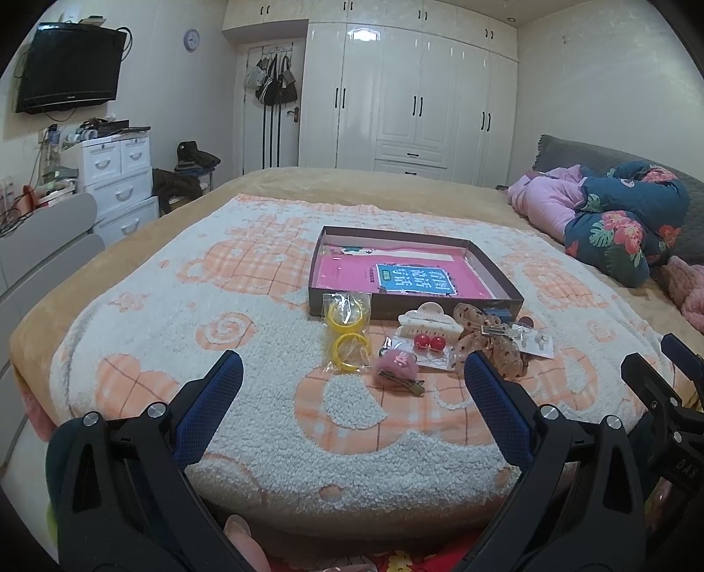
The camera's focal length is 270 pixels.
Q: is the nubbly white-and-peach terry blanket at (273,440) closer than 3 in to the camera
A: No.
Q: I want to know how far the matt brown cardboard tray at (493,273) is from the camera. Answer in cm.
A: 43.0 cm.
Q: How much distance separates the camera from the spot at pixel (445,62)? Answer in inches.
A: 80.8 in.
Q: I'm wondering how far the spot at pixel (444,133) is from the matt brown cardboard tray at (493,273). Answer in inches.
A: 105.0 in.
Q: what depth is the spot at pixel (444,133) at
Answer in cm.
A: 247.0 cm.
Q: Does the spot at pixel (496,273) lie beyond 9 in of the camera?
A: Yes.
